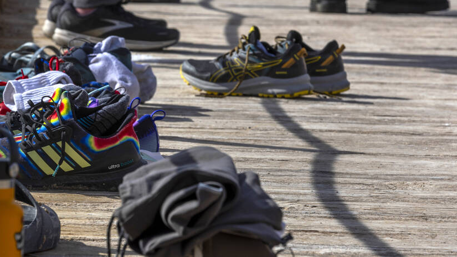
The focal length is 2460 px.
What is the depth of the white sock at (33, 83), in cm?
541.1
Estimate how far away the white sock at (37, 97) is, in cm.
534.4
